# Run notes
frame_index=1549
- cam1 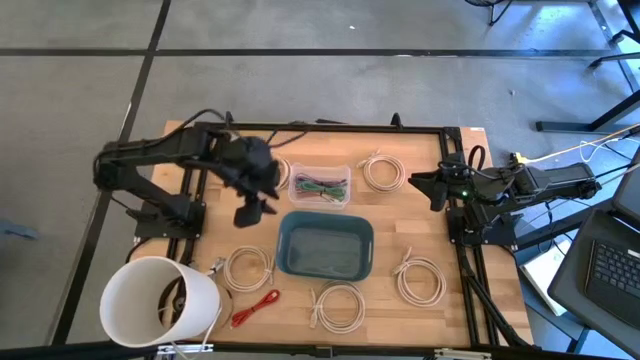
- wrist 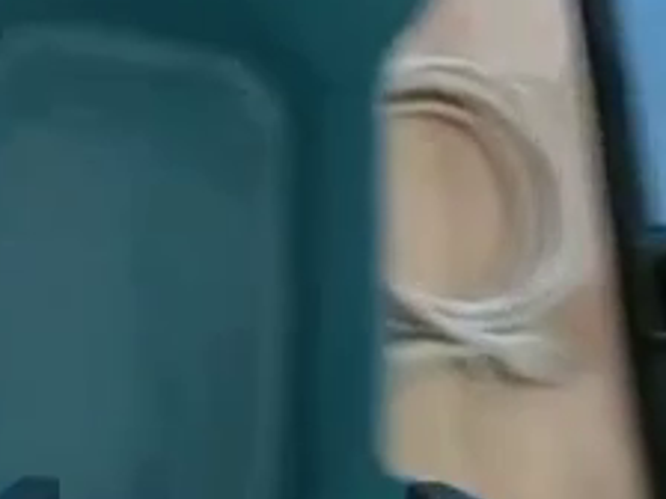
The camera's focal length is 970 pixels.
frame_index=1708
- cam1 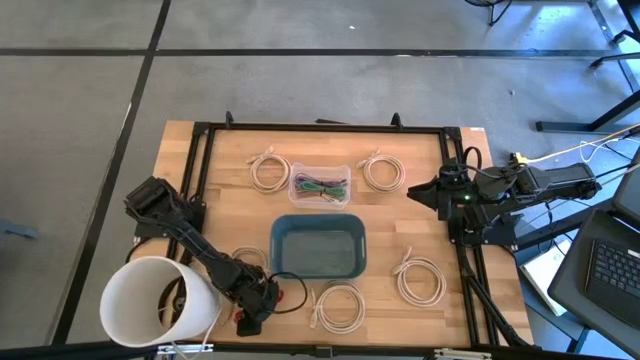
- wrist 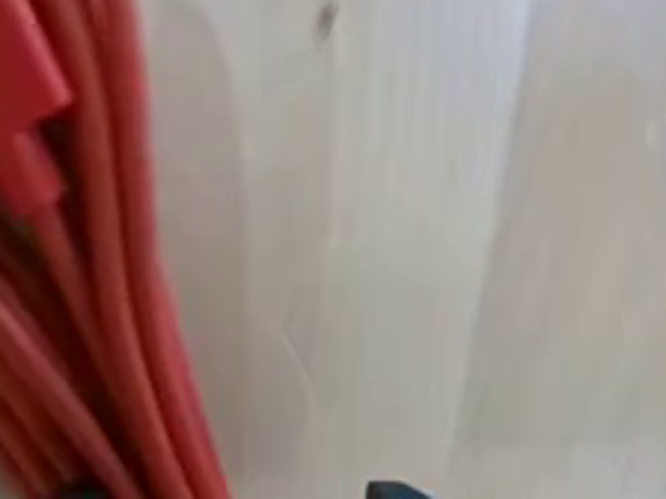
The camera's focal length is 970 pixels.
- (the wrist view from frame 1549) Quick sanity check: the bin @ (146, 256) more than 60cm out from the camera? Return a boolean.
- False
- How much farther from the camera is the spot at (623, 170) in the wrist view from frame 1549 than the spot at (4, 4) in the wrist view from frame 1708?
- 46.3cm
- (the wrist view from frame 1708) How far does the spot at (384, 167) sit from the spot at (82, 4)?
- 4.0cm
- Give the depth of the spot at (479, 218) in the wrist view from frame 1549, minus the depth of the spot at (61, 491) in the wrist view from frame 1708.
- 41.1cm
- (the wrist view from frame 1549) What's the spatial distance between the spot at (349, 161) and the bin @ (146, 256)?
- 9.7cm
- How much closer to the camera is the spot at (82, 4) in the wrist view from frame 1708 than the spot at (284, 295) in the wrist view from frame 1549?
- 35.1cm
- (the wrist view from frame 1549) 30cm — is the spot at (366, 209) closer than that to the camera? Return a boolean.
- False
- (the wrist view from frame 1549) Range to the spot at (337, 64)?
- 44.2cm
